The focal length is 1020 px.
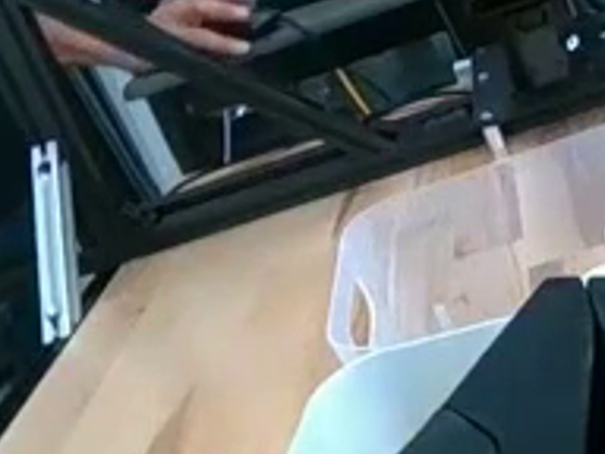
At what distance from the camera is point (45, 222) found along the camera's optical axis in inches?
30.84

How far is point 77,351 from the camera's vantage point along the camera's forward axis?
2.281 ft

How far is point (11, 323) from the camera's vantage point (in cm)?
82.6

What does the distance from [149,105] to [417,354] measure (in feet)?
1.88

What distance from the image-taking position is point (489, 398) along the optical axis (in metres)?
0.07

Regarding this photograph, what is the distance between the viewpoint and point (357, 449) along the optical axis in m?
0.35

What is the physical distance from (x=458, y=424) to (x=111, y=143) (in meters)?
0.76

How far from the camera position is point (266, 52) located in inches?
43.19

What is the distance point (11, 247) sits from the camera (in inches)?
34.56

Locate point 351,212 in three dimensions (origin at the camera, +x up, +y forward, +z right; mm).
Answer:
(11, 724, 37)

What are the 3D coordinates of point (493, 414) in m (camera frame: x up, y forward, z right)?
(-0.013, 0.072, 0.014)

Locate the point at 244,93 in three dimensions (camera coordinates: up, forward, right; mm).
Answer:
(100, 766, -39)

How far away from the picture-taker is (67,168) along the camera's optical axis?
2.611ft

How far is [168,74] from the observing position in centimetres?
80.0
